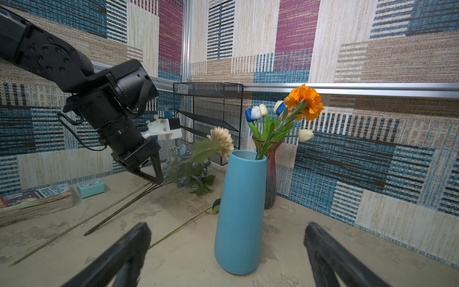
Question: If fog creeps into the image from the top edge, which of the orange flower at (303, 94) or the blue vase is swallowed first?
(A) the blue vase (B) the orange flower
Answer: B

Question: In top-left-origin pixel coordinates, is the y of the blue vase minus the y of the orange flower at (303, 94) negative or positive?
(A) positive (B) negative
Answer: A

